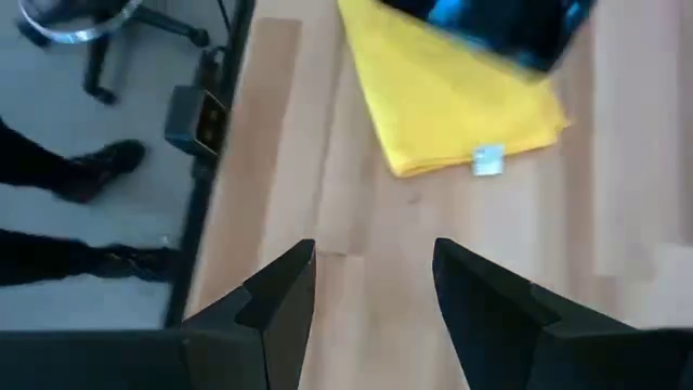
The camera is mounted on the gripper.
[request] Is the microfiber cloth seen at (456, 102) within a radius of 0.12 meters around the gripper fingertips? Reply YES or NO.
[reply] NO.
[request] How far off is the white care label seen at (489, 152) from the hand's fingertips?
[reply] 0.224 meters.
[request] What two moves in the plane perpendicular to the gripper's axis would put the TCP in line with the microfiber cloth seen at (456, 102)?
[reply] Right by 0.087 meters; up by 0.025 meters.
